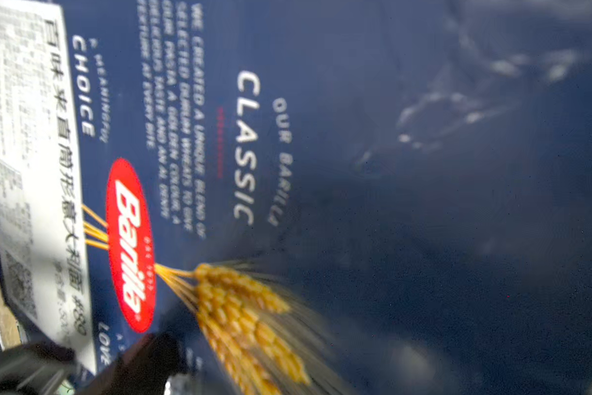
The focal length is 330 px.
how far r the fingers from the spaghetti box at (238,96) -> 2.8 inches
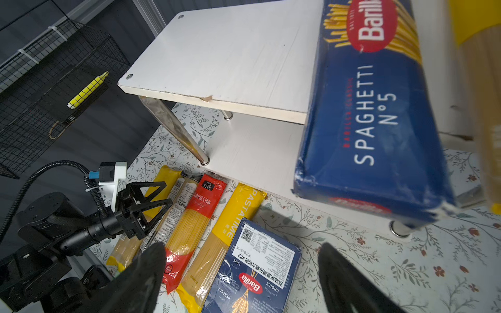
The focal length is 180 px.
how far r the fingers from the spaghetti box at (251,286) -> 12.3 inches
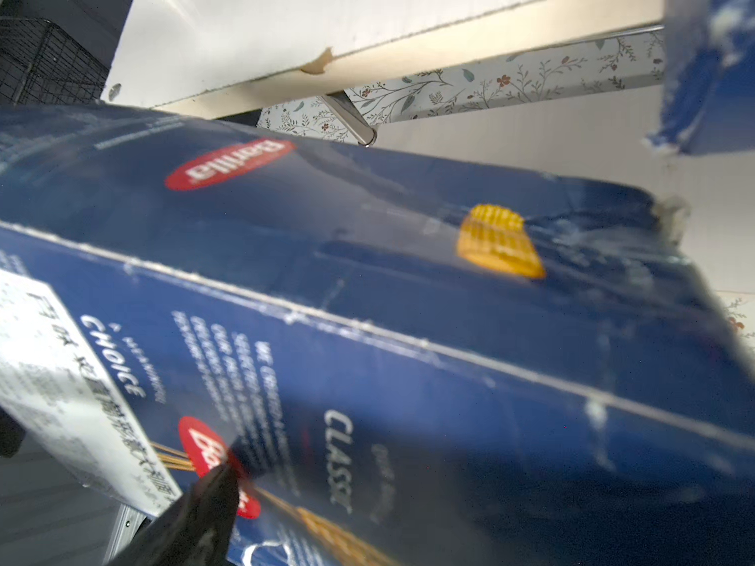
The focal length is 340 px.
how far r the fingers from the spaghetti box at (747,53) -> 4.4 inches
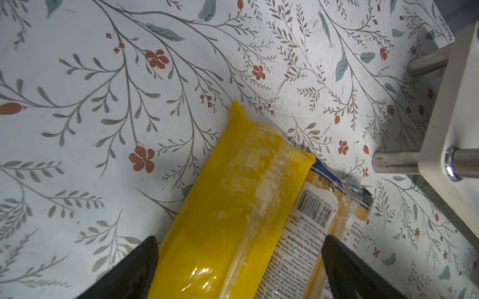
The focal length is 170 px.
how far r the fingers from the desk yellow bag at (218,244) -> 1.1 inches
